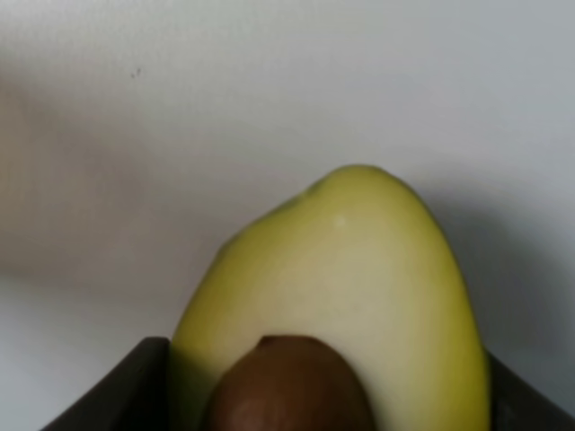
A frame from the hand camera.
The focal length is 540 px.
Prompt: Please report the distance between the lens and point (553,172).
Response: 4.3 inches or so.

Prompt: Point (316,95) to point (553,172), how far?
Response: About 2.0 inches.

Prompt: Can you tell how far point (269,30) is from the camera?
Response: That's 4.4 inches.

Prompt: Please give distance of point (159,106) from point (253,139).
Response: My estimate is 0.9 inches.

